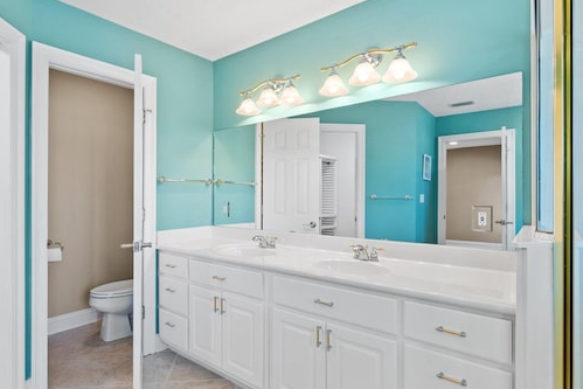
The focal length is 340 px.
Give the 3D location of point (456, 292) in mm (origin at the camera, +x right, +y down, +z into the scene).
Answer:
(617, 368, 1286)

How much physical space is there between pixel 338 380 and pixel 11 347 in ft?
5.79

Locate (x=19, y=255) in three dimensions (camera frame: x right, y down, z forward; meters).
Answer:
(-1.51, 0.33, 1.83)

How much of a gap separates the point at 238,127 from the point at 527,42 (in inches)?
79.3

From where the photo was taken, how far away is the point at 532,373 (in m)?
1.00

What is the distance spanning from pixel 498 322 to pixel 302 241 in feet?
4.59

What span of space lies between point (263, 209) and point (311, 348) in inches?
48.8

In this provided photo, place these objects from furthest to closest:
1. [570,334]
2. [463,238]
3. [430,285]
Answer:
[463,238]
[430,285]
[570,334]

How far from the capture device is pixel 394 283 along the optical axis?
1435mm

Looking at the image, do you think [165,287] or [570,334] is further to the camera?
[165,287]

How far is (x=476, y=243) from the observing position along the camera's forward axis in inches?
68.2

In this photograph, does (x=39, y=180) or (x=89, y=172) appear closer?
(x=39, y=180)

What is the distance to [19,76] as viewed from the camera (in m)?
1.81

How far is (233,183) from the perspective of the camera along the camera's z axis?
2.89 meters

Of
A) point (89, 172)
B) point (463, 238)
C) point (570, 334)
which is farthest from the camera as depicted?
point (89, 172)

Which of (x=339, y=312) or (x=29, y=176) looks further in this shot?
(x=29, y=176)

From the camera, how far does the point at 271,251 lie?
233 centimetres

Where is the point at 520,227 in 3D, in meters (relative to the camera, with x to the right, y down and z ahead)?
(1.07, 0.15, 1.61)

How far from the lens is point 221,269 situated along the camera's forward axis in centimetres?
206

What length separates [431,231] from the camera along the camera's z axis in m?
1.86

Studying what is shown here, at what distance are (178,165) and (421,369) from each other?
222cm

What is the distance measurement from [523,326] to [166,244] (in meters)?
2.29

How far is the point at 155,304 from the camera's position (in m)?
2.59
